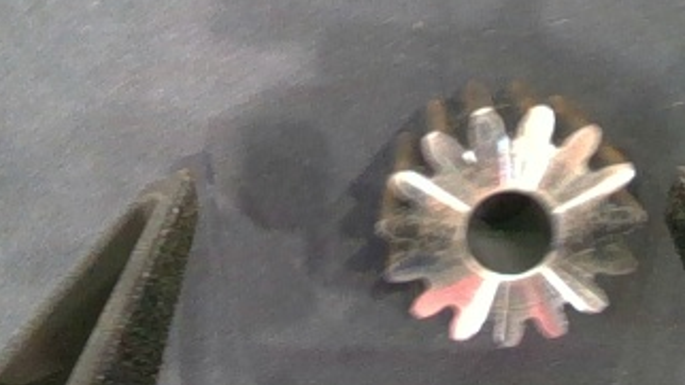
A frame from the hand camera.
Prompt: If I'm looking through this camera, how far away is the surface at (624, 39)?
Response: 12.2cm

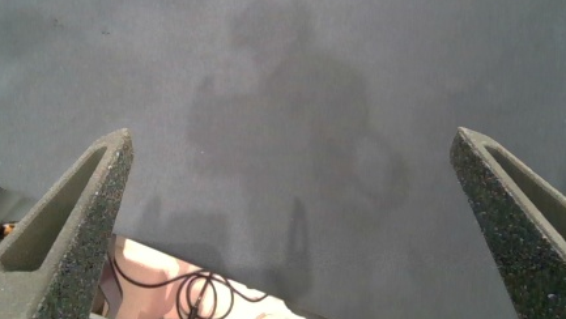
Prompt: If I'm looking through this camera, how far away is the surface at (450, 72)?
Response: 34.9cm

